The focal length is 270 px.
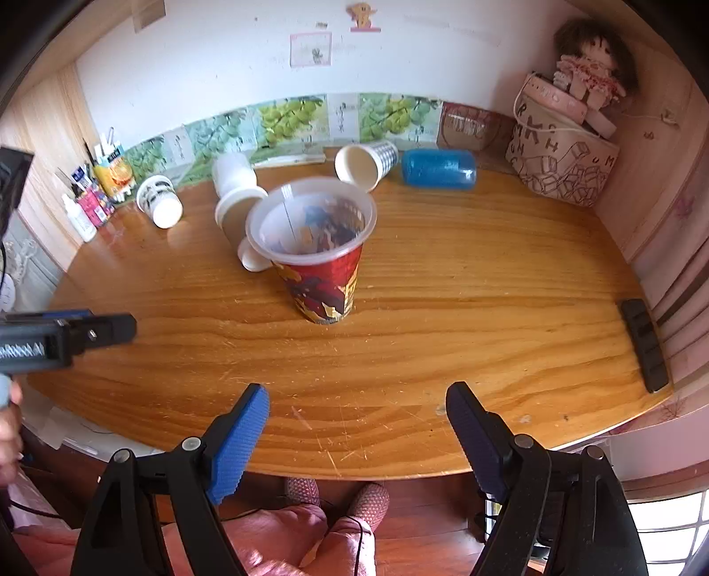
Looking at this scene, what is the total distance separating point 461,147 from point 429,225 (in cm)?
29.4

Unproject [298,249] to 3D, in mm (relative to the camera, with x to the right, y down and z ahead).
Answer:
(-52, -55, 231)

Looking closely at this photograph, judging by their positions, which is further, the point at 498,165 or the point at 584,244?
the point at 498,165

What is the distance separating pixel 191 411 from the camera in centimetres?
21.4

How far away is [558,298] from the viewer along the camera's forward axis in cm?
27.8

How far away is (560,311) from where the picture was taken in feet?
0.879

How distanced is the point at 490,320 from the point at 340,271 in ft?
0.569

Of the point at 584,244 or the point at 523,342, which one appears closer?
the point at 523,342

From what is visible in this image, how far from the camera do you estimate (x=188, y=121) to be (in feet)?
1.253

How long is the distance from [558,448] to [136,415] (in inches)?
17.13

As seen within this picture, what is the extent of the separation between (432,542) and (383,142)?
1.048 metres

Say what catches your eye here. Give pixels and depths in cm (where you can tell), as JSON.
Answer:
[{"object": "patterned bag", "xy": [563, 155], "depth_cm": 31.3}, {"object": "doll", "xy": [592, 67]}, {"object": "blue cup", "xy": [439, 169], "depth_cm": 34.2}, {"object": "printed plastic cup", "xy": [319, 248]}, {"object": "checked cup", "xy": [366, 164], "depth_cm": 33.6}]

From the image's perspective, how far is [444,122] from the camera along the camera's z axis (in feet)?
1.392

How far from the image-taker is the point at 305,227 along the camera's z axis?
0.224 meters

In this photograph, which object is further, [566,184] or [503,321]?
[566,184]

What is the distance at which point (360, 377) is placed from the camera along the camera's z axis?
23.5 cm

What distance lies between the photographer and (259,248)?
163 mm

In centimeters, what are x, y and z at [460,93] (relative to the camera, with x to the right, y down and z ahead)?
(19.2, -41.2, 36.5)
